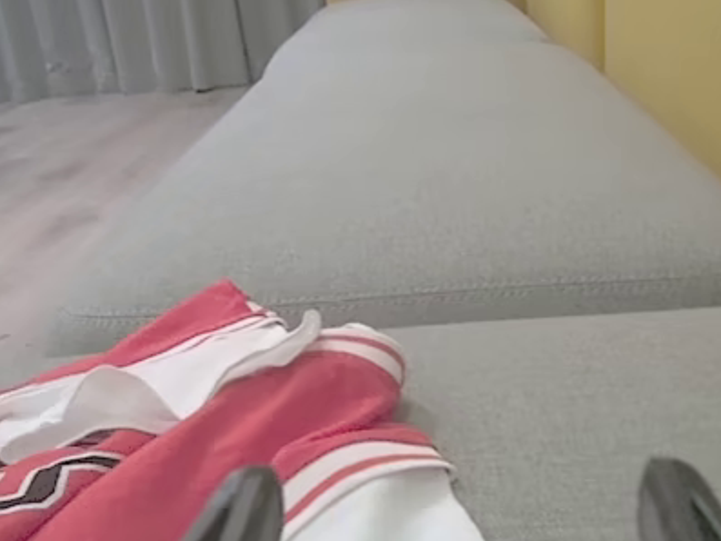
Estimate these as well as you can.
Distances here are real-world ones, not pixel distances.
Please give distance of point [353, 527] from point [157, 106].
336.3 centimetres

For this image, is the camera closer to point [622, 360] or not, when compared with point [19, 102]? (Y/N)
Y

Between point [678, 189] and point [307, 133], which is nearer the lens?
point [678, 189]

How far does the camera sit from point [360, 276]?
63.4 centimetres

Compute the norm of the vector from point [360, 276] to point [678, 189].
27.6 centimetres

